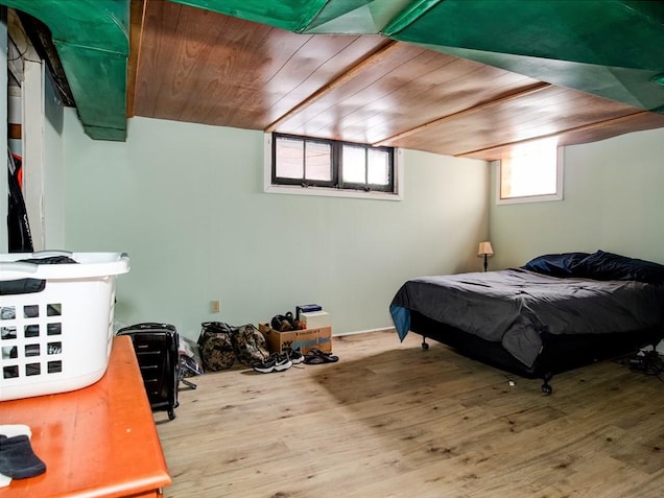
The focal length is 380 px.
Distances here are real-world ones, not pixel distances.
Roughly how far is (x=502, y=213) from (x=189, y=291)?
415 cm

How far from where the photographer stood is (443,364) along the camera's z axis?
11.2ft

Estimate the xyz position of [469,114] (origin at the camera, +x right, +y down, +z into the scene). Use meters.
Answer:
(1.17, -1.15, 3.26)

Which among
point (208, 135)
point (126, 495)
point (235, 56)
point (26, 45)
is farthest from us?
point (208, 135)

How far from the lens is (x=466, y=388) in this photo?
9.47 feet

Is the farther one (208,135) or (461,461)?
(208,135)

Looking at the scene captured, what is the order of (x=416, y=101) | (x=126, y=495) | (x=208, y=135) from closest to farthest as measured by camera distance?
(x=126, y=495) → (x=416, y=101) → (x=208, y=135)

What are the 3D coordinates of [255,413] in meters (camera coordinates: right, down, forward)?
(-0.50, 1.07, 2.48)

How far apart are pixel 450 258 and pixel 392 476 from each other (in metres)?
3.68

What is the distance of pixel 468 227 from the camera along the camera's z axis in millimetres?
5276

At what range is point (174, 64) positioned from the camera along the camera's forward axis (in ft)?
7.68

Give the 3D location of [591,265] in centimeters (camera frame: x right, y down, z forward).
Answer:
(261, 17, 383)

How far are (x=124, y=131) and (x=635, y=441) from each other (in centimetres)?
405

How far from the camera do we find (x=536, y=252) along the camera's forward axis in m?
4.81

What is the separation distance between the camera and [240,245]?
385 centimetres

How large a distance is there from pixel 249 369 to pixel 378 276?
6.44 ft

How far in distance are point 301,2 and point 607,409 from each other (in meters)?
3.00

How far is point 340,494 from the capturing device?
5.65 ft

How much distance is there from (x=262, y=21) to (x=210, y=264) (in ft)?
8.72

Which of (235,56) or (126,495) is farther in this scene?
(235,56)

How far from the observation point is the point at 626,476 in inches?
72.6

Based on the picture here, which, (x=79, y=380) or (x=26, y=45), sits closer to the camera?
(x=79, y=380)

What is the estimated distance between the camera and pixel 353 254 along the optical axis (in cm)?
445
